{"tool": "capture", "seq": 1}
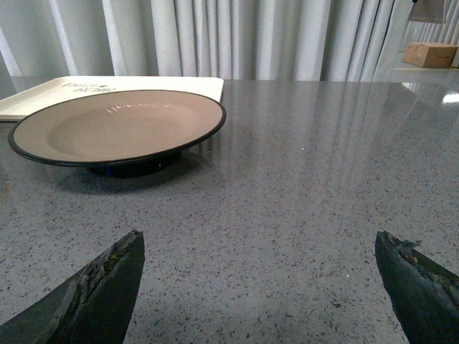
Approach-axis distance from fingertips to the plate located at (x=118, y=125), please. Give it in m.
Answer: 0.290
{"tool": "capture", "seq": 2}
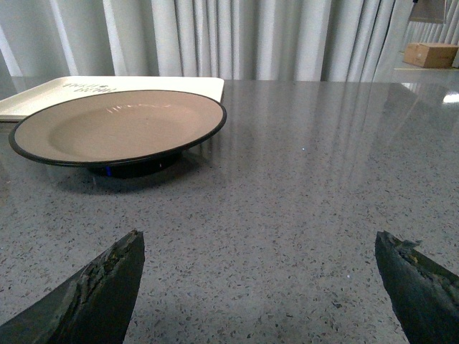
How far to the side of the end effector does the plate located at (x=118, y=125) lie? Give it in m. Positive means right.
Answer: -0.159
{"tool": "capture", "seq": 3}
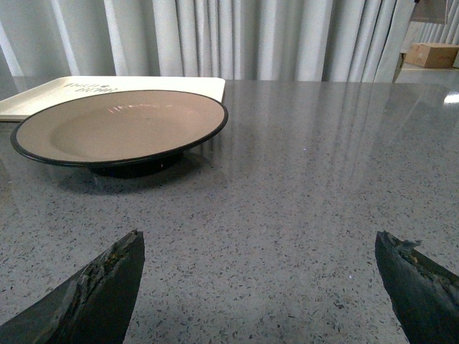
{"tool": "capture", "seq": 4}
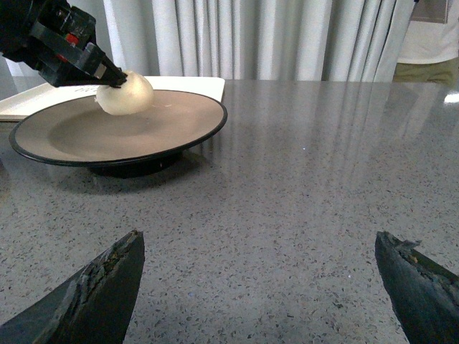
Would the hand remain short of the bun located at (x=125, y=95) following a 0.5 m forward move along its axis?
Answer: No.
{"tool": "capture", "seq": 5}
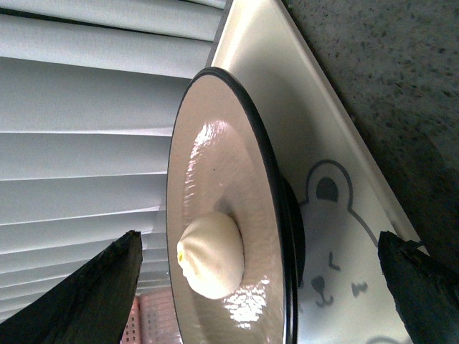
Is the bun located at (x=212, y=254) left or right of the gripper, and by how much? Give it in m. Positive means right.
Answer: -0.019
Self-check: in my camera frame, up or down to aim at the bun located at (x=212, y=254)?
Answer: down
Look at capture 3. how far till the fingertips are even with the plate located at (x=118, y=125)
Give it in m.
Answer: 0.290
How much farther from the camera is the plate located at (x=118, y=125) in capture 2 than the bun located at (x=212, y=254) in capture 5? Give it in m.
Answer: 0.204
